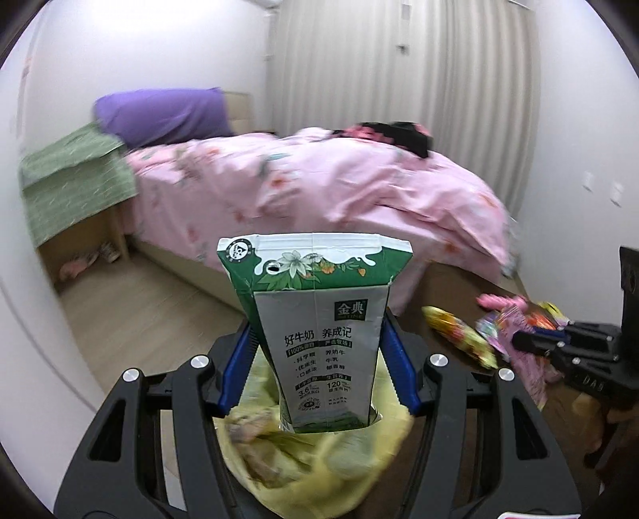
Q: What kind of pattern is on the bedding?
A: A floral print
Q: I want to know how far the yellow trash bag at (320, 463) is from the green milk carton at (318, 331).
A: about 18.6 centimetres
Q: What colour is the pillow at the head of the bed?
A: The pillow is purple.
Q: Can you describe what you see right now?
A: My gripper is holding a green and white carton above a yellow bag in a bedroom, with a bed, a purple pillow and pale curtains behind it.
Q: Would you say the yellow trash bag at (320, 463) or the green milk carton at (318, 331) is farther from the camera?
A: the yellow trash bag
